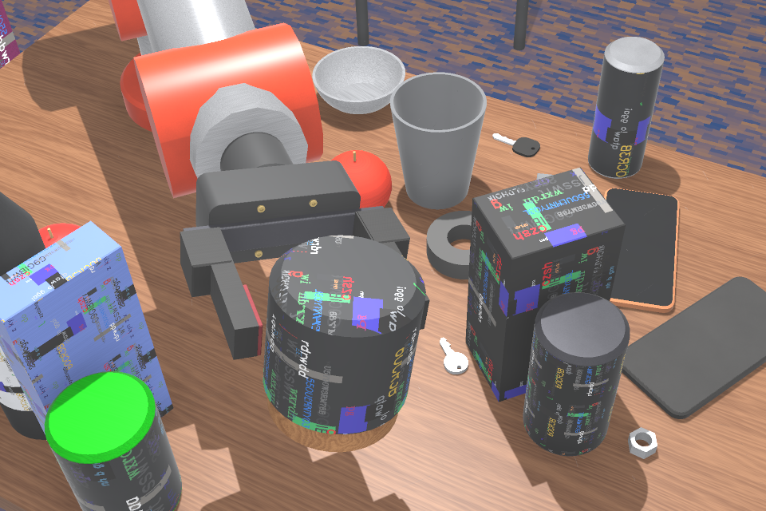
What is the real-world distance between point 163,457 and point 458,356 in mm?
258

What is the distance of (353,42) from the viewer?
242.8 cm

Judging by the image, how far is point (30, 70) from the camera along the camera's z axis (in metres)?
1.121

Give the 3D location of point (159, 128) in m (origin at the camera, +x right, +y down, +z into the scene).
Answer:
(-0.154, -0.087, 0.680)

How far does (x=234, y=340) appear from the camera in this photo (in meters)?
0.537

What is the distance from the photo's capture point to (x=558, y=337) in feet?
2.231

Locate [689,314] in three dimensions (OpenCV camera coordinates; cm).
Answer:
(26.0, 5.0, 83.6)

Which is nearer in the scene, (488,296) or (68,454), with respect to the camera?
(68,454)

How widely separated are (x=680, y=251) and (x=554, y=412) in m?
0.261

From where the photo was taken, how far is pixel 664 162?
98.1 centimetres

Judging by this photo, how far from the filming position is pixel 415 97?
3.039ft

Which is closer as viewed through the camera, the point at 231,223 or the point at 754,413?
the point at 231,223

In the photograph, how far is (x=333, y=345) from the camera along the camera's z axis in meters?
0.496

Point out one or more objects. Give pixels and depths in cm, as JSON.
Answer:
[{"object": "phone", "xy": [645, 250], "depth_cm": 88.9}, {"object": "box", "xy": [75, 320], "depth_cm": 66.2}]

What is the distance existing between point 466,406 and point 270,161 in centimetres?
27.1

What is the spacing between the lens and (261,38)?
2.343ft

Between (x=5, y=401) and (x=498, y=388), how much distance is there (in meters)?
0.379

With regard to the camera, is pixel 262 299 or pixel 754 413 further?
pixel 262 299
